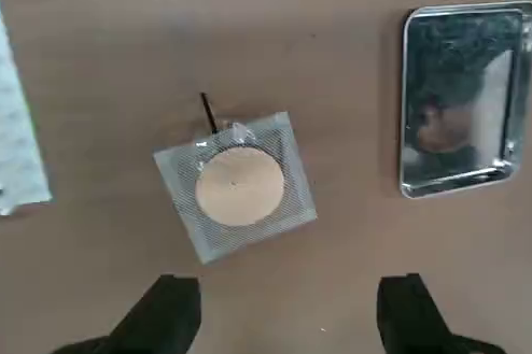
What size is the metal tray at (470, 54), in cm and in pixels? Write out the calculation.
Real size ≈ 26.4 cm
Edges: (467, 187), (473, 4)
Apparent size = √((473 - 467)² + (187 - 4)²) = 183 px
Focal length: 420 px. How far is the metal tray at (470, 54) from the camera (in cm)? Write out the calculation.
Distance from the camera = focal length × real size / apparent size = 420 × 26.4 / 183 = 60.6 cm
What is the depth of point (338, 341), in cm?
68.2
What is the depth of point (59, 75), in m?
0.427
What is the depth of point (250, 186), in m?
0.393
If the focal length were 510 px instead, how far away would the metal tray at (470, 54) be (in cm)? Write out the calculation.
Distance from the camera = focal length × real size / apparent size = 510 × 26.4 / 183 = 73.6 cm
